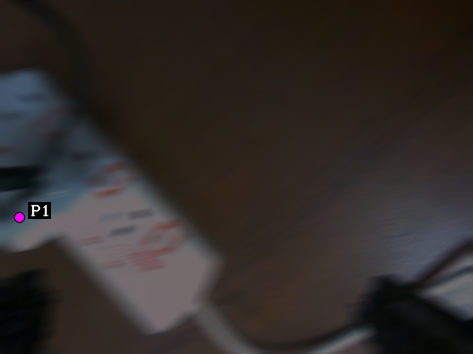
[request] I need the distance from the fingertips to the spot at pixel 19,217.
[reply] 15.6 centimeters
